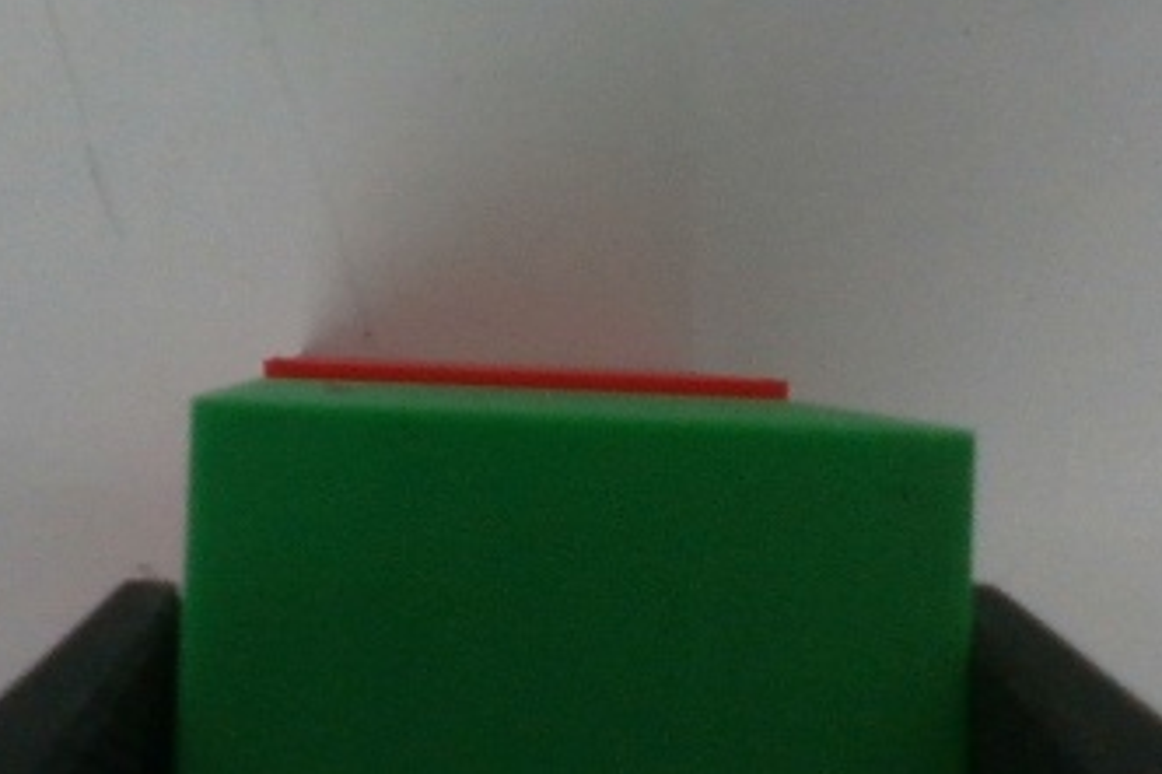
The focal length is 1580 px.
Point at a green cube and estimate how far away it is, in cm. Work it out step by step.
Position in the image: (575, 614)
Edge pixels: (183, 651), (963, 668)
Size in the image = √((963 − 183)² + (668 − 651)²) = 780 px
Actual size ≈ 5.1 cm
Distance from the camera = focal length × actual size ÷ size in the image = 1580 × 5.1 ÷ 780 = 10.3 cm
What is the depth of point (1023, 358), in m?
0.200
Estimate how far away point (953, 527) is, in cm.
10.7
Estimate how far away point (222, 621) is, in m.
0.104
